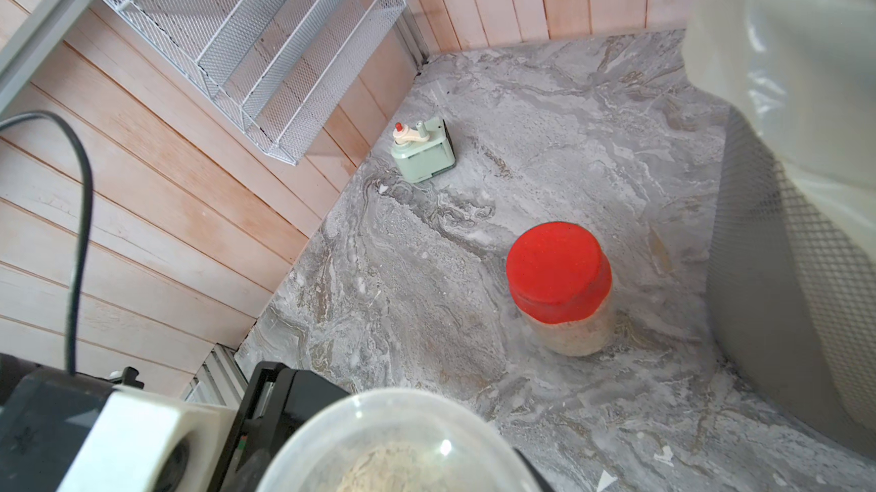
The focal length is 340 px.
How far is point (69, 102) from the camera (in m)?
0.452
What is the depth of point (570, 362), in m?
0.331
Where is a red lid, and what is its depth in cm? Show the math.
Pixel: (557, 267)
Endpoints: (548, 223), (569, 321)
Span in pixels = √((569 - 548)² + (321 - 223)²) = 100 px
True span ≈ 7.0 cm
Distance = focal length × true span / span in pixels = 340 × 7.0 / 100 = 23.8 cm
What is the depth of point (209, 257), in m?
0.633
